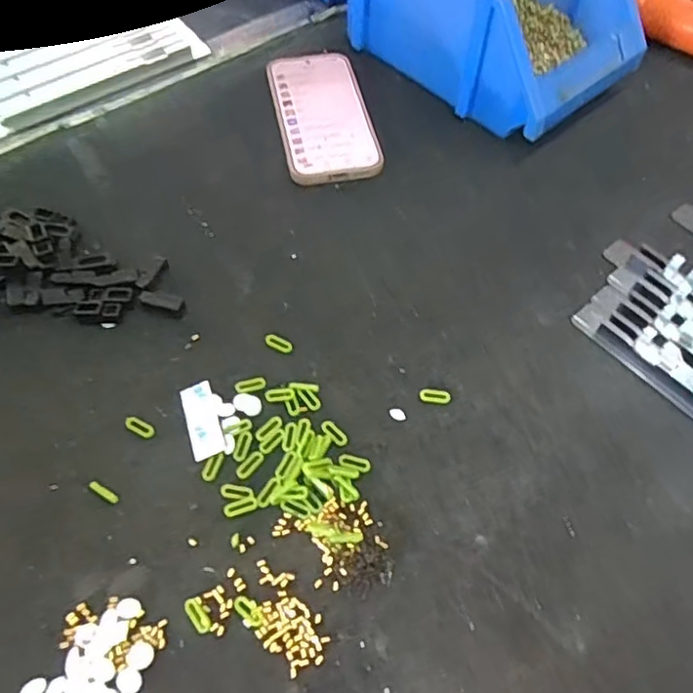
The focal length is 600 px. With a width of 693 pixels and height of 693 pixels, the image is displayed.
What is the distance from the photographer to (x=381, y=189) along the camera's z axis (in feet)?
1.59

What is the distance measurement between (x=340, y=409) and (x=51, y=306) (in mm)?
214

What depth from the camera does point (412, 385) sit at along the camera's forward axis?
39.6 cm

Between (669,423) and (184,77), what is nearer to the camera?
(669,423)

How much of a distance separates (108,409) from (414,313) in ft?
0.70

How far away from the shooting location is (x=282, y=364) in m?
0.40

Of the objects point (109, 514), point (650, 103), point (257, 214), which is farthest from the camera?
point (650, 103)

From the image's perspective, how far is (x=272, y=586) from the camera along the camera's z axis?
0.33m

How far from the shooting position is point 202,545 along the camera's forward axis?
33.8cm

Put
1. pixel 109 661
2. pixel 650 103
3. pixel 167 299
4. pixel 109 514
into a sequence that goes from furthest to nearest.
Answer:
pixel 650 103 > pixel 167 299 > pixel 109 514 > pixel 109 661

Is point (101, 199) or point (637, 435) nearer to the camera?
point (637, 435)

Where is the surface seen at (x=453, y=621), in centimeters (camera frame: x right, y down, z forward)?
(5.7, 14.6, 31.8)

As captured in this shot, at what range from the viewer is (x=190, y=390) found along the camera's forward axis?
1.277 feet

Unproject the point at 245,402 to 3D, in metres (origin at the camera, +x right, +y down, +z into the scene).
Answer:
(-0.065, 0.036, 0.386)

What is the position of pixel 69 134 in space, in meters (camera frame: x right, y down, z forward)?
(-0.239, -0.183, 0.518)

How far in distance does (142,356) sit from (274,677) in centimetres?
21.4

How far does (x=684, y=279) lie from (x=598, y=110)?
0.698ft

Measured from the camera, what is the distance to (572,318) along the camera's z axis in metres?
0.42

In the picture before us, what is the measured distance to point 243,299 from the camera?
431 mm

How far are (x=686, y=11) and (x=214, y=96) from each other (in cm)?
44.5

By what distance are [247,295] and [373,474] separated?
16.1 cm

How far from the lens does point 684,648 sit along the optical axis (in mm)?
313

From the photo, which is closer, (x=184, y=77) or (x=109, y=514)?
(x=109, y=514)
